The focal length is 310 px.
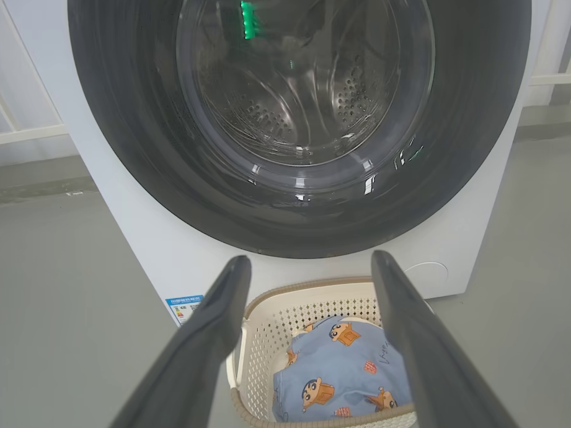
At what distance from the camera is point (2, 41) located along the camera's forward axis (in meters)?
0.952

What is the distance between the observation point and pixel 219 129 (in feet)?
1.329

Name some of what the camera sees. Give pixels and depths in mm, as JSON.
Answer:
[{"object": "basket", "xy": [271, 318], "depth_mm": 541}, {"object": "door", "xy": [128, 145], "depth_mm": 368}]

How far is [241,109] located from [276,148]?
0.071 meters

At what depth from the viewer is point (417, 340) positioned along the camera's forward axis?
0.246 ft

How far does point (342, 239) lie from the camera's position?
44.5 cm

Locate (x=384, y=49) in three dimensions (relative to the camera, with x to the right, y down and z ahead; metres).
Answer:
(0.124, -0.207, 0.369)

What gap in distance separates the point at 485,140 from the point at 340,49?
0.690 feet

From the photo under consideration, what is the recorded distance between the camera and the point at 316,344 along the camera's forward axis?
487 mm

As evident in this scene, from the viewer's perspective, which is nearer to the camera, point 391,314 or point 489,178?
point 391,314

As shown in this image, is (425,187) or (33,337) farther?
(33,337)

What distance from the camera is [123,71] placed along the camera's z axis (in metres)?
0.328

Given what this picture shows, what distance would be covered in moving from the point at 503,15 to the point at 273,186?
0.326 meters

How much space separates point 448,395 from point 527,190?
1.070m

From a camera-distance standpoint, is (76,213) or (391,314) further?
(76,213)

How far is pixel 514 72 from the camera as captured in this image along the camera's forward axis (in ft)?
0.979

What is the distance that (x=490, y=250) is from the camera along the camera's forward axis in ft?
2.262

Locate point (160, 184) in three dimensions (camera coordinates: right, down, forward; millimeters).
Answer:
(-153, -36, 399)
